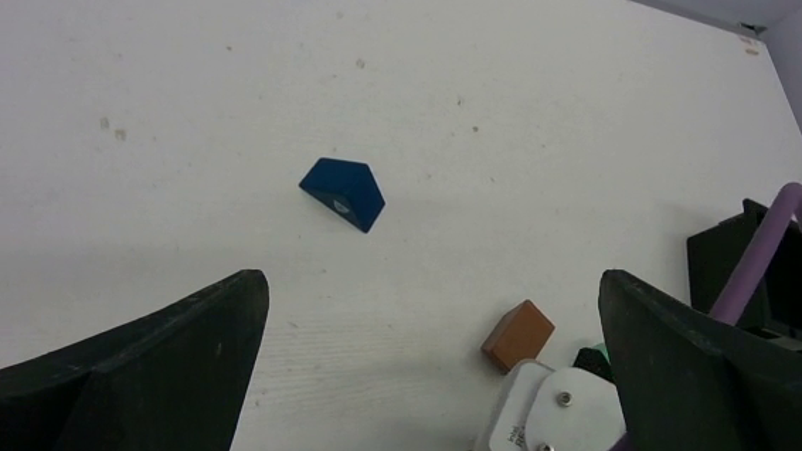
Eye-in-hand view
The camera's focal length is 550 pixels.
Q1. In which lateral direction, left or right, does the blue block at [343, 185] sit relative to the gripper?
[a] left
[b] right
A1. a

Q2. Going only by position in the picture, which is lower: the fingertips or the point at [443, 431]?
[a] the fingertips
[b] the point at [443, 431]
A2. b

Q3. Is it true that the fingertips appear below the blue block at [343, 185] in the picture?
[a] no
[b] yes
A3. b

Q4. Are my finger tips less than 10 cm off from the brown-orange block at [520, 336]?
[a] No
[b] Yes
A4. a

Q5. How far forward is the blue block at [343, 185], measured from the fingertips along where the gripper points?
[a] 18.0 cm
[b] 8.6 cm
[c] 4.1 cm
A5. a

